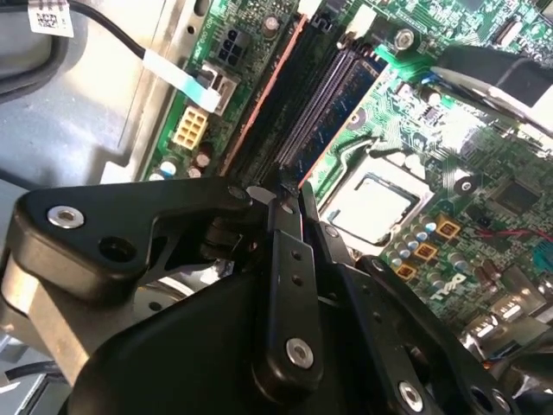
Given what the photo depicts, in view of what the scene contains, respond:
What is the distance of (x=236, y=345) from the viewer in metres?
0.067

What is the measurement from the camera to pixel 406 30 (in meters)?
0.146

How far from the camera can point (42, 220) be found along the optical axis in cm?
6.7

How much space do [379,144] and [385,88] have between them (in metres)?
0.028

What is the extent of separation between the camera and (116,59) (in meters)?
0.170

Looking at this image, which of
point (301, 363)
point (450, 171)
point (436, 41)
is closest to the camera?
point (301, 363)

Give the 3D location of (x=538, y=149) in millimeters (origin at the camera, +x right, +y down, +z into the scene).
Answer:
(92, -20, 119)

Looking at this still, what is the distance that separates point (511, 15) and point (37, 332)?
0.648 ft

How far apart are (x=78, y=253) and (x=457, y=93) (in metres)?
0.139

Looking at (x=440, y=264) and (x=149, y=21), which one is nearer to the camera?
(x=149, y=21)

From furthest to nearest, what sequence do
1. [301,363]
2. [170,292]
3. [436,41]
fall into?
[170,292], [436,41], [301,363]

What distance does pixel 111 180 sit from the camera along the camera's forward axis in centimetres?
19.2

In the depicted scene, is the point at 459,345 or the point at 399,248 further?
the point at 399,248

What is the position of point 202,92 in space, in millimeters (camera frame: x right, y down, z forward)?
(-30, -47, 141)

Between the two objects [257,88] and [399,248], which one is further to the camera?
[399,248]

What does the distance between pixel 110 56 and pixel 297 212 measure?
0.126 metres

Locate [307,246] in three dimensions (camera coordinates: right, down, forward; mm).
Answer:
(9, 12, 102)

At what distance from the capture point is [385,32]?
13.1 centimetres

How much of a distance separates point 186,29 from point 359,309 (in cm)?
14.4

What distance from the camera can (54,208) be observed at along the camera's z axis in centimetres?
7.1

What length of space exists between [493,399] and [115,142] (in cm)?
19.8

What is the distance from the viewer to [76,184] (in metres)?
0.207

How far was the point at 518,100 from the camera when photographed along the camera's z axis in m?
0.094
